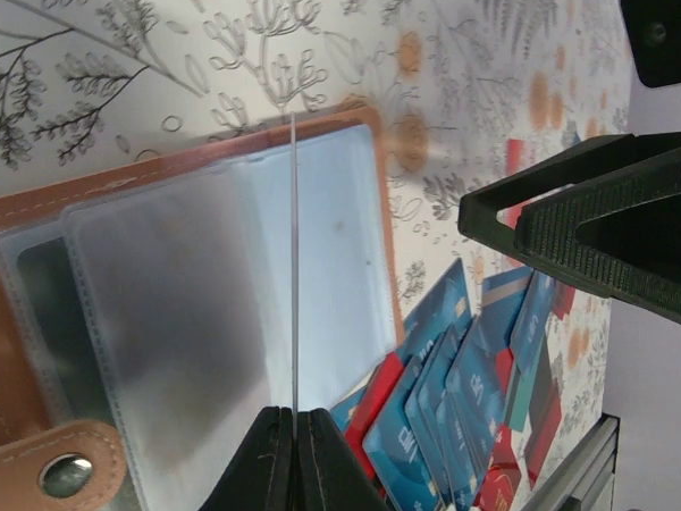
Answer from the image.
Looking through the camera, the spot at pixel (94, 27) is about 11.3 cm away.
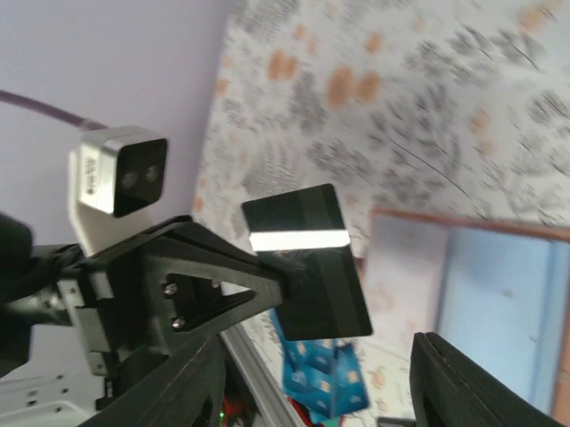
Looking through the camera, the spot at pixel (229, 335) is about 52.5 cm away.
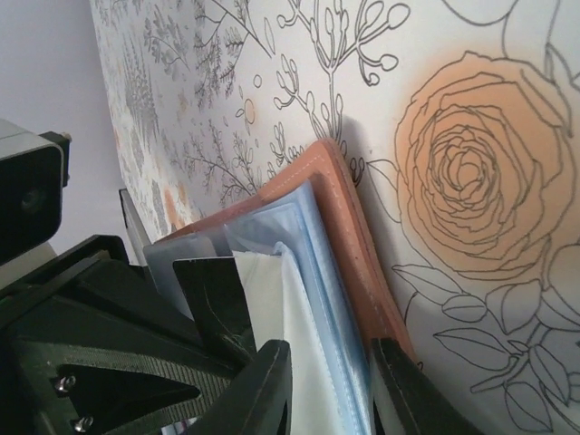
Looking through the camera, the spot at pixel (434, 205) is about 7.3 cm away.
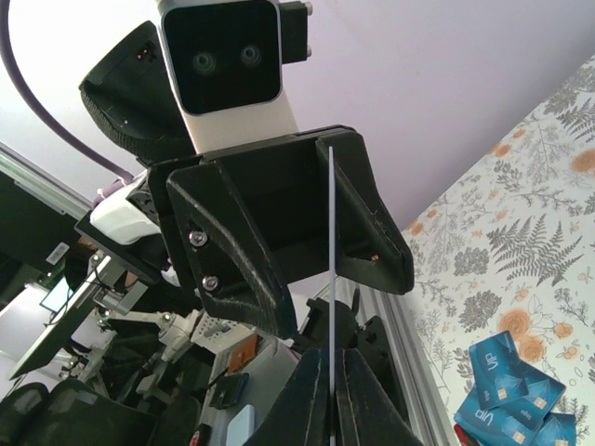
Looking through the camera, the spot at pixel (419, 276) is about 64.7 cm away.
